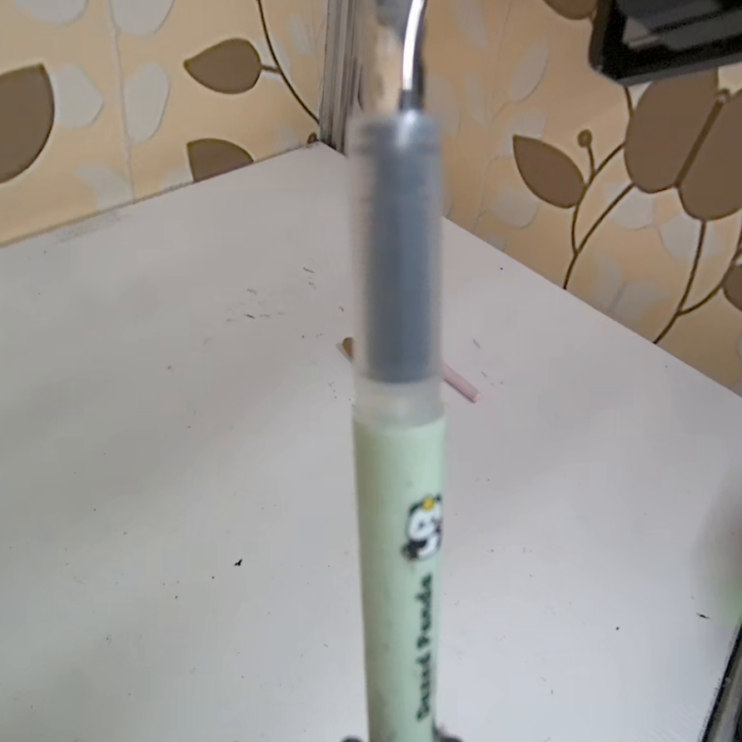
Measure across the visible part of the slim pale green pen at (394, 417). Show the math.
True size ≈ 1.0 cm
Edge pixels: (353, 418), (443, 416)
Size in the image = √((443 - 353)² + (418 - 416)²) = 90 px
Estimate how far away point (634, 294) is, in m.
0.678
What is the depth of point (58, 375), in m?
0.446
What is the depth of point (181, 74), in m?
0.604
